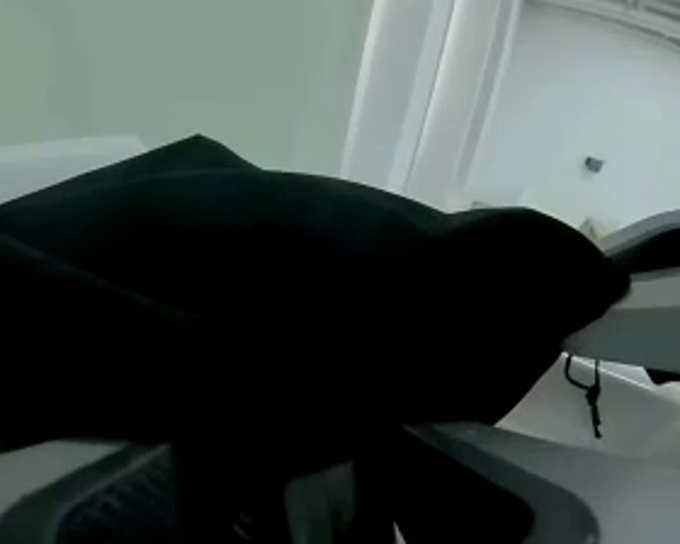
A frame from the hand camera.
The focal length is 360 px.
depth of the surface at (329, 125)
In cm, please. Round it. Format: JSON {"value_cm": 95}
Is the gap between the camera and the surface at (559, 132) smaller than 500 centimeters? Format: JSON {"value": true}
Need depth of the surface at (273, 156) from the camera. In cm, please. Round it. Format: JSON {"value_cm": 78}
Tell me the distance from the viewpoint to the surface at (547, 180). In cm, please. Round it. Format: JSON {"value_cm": 339}
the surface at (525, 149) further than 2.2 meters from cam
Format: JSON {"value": true}
